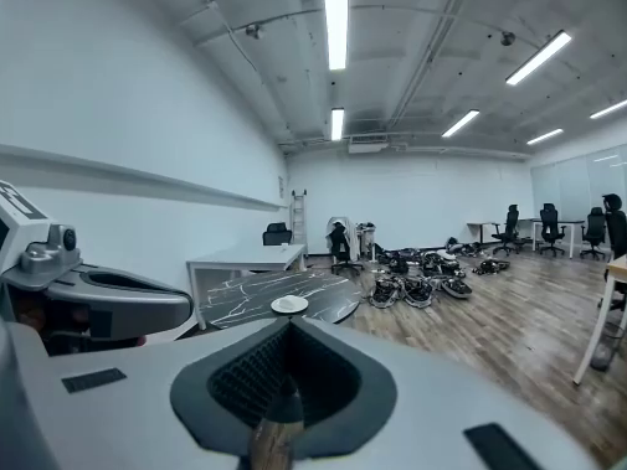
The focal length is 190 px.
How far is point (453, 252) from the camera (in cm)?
362.9
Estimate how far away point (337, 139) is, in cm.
384.4
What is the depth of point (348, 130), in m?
4.43
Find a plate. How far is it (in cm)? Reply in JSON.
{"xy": [291, 305], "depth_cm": 72.7}
